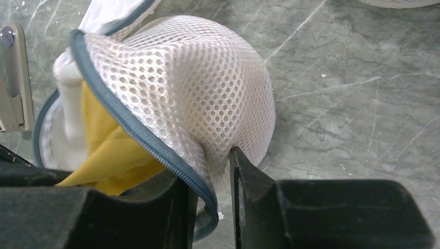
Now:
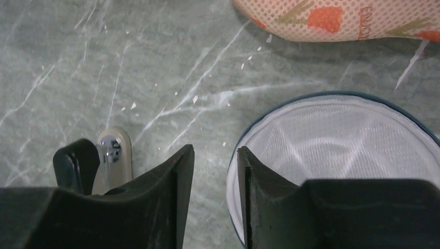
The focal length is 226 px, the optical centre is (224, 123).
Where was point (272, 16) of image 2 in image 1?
out of view
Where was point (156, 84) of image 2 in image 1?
out of view
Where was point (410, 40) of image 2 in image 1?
out of view
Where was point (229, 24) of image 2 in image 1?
out of view
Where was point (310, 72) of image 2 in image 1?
out of view
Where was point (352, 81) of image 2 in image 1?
out of view
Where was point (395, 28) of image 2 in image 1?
out of view
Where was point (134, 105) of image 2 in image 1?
[23, 2]
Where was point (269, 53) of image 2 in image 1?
out of view
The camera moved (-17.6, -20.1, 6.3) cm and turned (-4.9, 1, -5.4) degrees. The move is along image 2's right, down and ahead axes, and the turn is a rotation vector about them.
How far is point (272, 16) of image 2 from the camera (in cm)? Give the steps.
Match in image 1: out of view, so can't triangulate
Estimated depth: about 14.8 cm
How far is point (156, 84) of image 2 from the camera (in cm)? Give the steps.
Match in image 1: out of view, so can't triangulate
Estimated depth: about 21.7 cm
